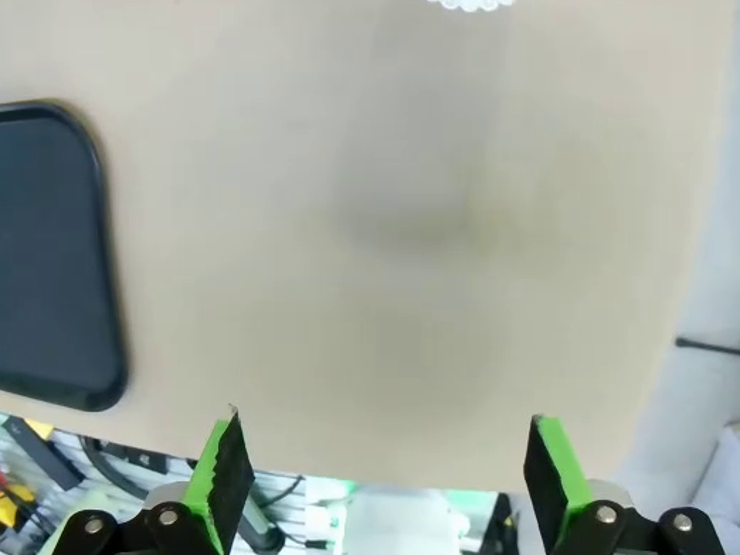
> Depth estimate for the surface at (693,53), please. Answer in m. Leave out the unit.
0.267
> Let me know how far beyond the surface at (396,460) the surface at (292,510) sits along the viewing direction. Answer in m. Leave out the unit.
0.230
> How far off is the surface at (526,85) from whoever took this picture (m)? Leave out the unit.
0.290
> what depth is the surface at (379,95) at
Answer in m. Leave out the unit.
0.300
